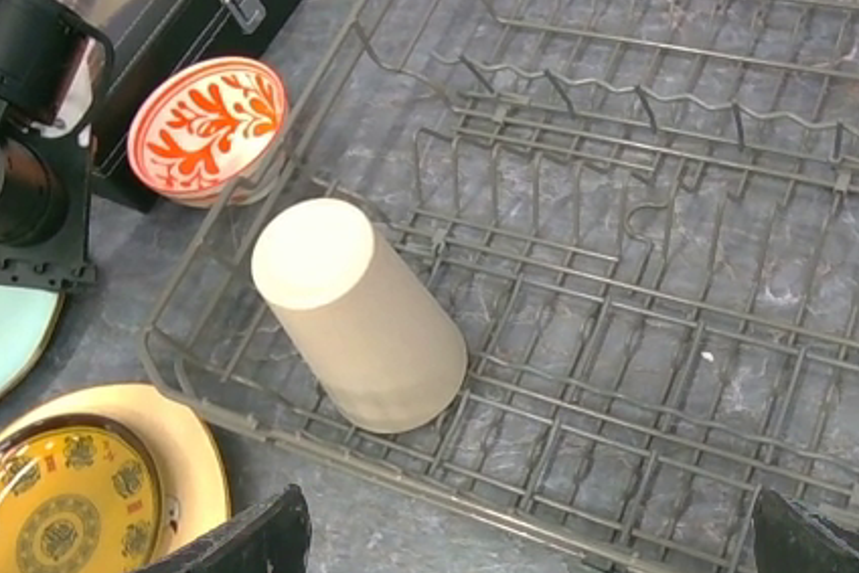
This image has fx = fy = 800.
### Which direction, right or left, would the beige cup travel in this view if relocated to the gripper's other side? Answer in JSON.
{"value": "right"}

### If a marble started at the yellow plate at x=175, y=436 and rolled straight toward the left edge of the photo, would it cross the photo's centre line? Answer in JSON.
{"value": "no"}

